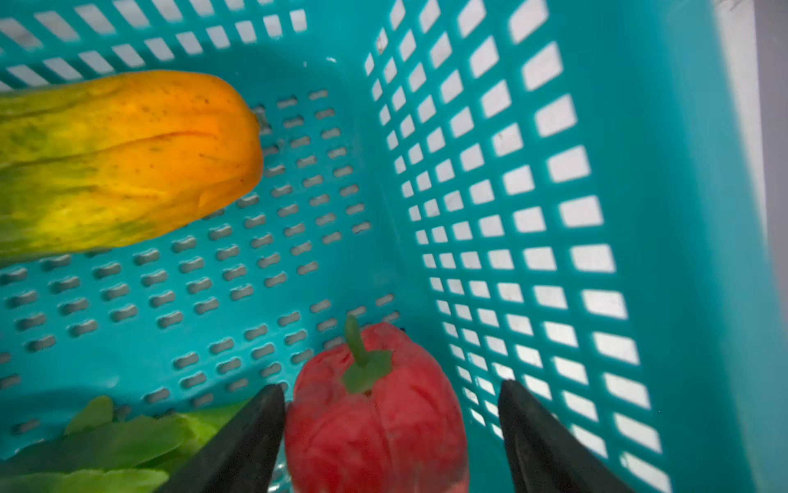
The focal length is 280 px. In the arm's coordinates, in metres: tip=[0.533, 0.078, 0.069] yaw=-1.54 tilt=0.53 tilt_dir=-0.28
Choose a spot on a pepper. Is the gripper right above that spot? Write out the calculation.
Pepper: pixel (374, 426)
Spot straight below the gripper: (386, 397)
Offset right in the picture ≈ -0.006 m
Offset up in the picture ≈ -0.001 m
Picture right, in the arm's axes = (cos(yaw), sin(yaw)) = (cos(-1.54), sin(-1.54)) = (0.031, -1.000)
Picture up, in the arm's axes = (-sin(yaw), cos(yaw)) = (1.000, 0.031)
Move = offset right * picture right + offset up * picture up = -0.006 * (0.031, -1.000) + (-0.001) * (1.000, 0.031) = (-0.001, 0.006) m
Goal = tip + move = (0.533, 0.078) + (-0.001, 0.006) = (0.532, 0.084) m
Length of the move = sqrt((-0.001)^2 + 0.006^2) = 0.006 m
Lined up (within 0.02 m)? 0.006 < 0.02, so yes
